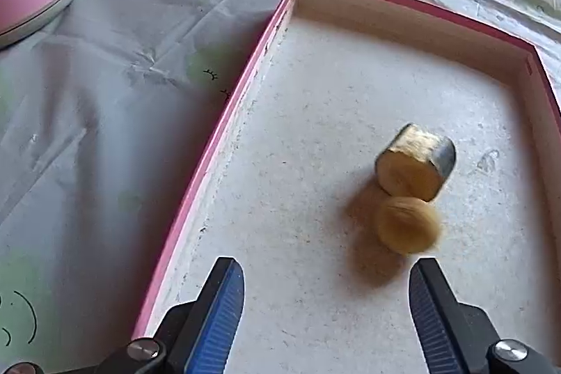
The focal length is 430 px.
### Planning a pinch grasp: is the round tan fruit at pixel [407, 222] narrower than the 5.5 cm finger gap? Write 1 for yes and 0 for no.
1

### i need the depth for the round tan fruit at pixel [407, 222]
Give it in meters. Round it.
0.18

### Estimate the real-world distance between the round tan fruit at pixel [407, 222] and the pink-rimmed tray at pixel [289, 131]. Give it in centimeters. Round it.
8

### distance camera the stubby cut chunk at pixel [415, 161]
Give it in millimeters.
187

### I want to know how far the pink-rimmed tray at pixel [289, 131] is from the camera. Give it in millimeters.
220

